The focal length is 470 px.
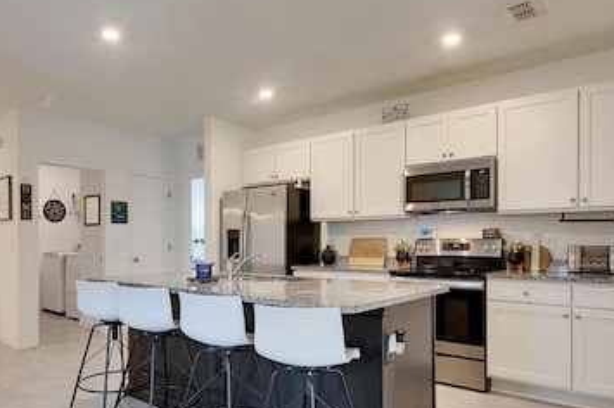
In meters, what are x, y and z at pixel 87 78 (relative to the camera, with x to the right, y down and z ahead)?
(-1.93, -1.08, 3.96)

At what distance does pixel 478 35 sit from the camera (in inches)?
139

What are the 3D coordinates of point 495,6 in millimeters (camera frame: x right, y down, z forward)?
(1101, -1177, 3114)

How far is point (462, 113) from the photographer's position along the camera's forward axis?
13.6 feet

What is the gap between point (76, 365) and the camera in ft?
13.0

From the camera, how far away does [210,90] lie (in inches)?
176

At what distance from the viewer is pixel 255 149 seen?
18.1 ft

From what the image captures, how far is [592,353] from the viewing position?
3.28 m

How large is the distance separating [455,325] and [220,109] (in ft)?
10.4

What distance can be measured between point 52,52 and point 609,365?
4375mm

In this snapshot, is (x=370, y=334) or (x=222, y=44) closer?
(x=370, y=334)

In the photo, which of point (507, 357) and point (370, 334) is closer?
point (370, 334)

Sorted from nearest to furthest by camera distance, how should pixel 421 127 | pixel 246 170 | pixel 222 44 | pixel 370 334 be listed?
pixel 370 334 → pixel 222 44 → pixel 421 127 → pixel 246 170

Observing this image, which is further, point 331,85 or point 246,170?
point 246,170

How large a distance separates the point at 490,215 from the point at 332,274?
1.45m

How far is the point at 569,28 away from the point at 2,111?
17.1 ft

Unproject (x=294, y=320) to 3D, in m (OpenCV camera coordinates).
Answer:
(-0.06, 0.47, 1.86)

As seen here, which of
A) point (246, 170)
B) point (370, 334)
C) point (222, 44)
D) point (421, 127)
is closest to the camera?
point (370, 334)

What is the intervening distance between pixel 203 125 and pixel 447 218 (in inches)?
119

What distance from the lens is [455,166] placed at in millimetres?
4146

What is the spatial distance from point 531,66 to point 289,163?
232cm

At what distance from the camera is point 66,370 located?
3783 millimetres

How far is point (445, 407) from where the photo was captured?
3.32 meters
